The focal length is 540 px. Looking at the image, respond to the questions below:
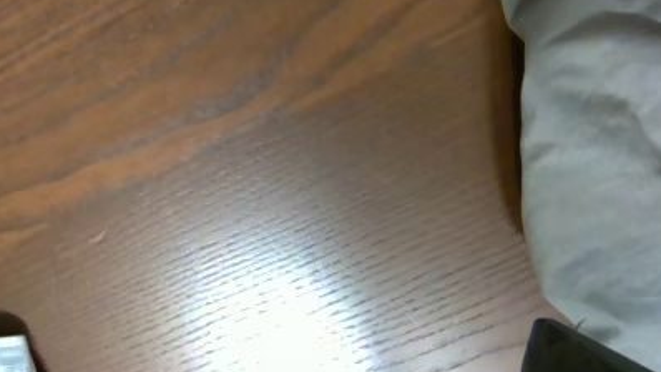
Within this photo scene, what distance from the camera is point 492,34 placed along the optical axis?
0.842 ft

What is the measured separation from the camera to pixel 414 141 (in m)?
0.269

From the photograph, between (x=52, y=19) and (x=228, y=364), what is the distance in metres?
0.204

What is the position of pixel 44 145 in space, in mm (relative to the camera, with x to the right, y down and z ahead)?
(-148, -21, 260)

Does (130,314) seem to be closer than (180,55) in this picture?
No

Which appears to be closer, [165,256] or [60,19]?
[60,19]

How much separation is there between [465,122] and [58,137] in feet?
0.665

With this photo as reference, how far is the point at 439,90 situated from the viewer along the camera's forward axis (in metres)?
0.263

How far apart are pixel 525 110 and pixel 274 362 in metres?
0.182

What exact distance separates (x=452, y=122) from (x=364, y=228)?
0.221 ft

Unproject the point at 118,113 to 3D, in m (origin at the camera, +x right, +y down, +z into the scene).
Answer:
(-0.106, -0.036, 0.258)

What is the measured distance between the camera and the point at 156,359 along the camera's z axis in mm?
297

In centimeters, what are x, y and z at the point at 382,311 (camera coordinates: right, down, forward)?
(2.6, 6.6, 29.3)

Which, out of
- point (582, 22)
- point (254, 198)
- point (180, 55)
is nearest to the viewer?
point (582, 22)

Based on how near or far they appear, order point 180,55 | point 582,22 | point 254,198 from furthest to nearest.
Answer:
point 254,198, point 180,55, point 582,22

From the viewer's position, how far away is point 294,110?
262 mm

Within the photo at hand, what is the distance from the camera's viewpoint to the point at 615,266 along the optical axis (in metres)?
0.254

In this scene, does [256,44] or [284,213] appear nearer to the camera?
[256,44]

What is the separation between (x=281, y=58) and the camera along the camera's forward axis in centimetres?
25.5

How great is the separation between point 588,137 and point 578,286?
0.068 metres

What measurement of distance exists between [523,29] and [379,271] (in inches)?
5.25

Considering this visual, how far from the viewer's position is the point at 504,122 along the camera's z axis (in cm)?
26.8

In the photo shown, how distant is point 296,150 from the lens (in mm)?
267
